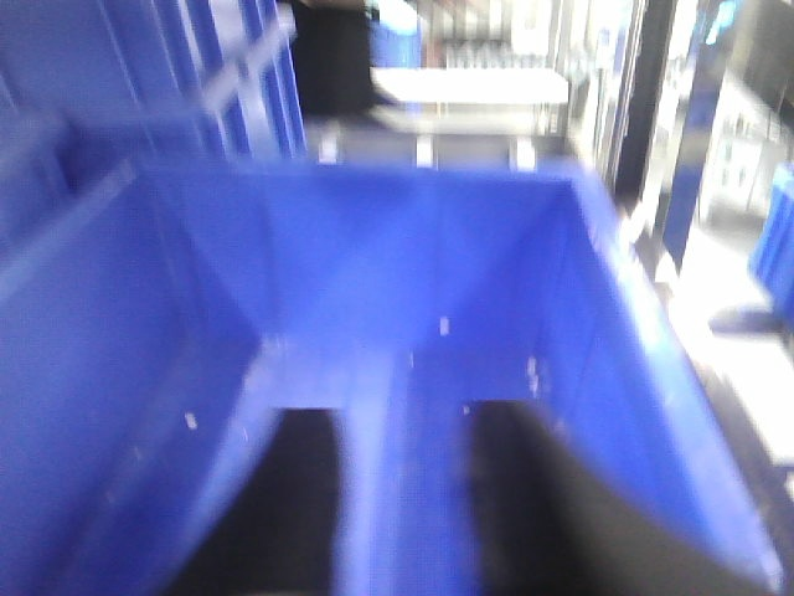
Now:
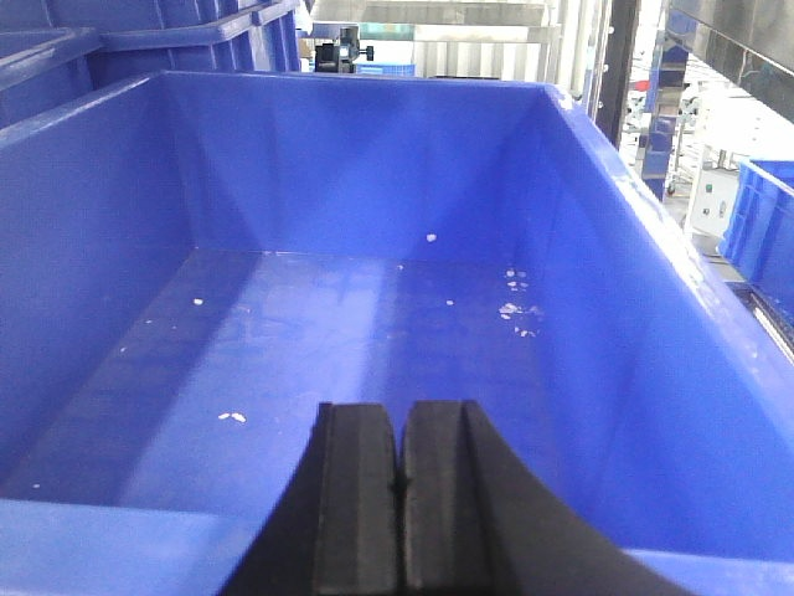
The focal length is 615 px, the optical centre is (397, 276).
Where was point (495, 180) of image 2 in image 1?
[514, 271]
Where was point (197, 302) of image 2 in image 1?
[191, 422]
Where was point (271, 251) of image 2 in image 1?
[270, 342]
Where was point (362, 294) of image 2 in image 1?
[371, 403]
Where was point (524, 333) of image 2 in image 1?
hidden
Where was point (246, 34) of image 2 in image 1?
[235, 92]
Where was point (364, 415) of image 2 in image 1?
on the gripper
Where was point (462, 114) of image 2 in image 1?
[476, 206]
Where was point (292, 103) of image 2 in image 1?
[287, 196]
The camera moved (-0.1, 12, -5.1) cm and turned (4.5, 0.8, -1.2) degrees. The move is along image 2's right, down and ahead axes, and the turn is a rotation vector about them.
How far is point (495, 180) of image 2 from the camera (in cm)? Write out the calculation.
Match in image 1: (514, 271)
Lens distortion: small
Corrected for the turn = (514, 271) rotated by (-4.5, -0.8, 1.2) degrees = (505, 322)
Shift in y = 322 - 180 = 142 px
Pixels from centre = 322 - 276 = 46 px
Depth = (focal length * move down - pixels from centre * move ahead) / shift = (615 * 12 - 46 * (-5.1)) / 142 = (7380 - (-234.6)) / 142 = 7614.6 / 142 = 53.6 cm
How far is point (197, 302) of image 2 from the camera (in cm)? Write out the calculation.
Match in image 1: (191, 422)
Lens distortion: small
Corrected for the turn = (191, 422) rotated by (-4.5, -0.8, 1.2) degrees = (173, 470)
Shift in y = 470 - 302 = 168 px
Pixels from centre = 470 - 276 = 194 px
Depth = (focal length * move down - pixels from centre * move ahead) / shift = (615 * 12 - 194 * (-5.1)) / 168 = (7380 - (-989.4)) / 168 = 8369.4 / 168 = 49.8 cm
